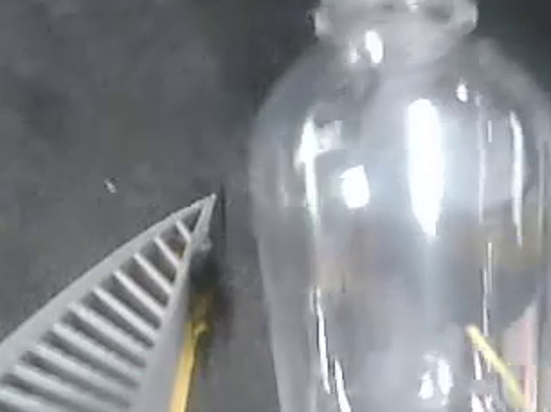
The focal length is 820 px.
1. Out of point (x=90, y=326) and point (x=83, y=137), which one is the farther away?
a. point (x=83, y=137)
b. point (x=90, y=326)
a.
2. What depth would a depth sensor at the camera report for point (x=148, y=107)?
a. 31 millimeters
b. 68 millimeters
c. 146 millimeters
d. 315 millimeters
c.
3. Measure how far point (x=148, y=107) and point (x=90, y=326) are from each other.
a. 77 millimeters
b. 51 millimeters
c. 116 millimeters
b.
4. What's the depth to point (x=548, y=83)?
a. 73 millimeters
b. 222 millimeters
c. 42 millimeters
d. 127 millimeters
d.
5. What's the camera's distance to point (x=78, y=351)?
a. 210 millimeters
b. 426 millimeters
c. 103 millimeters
c.
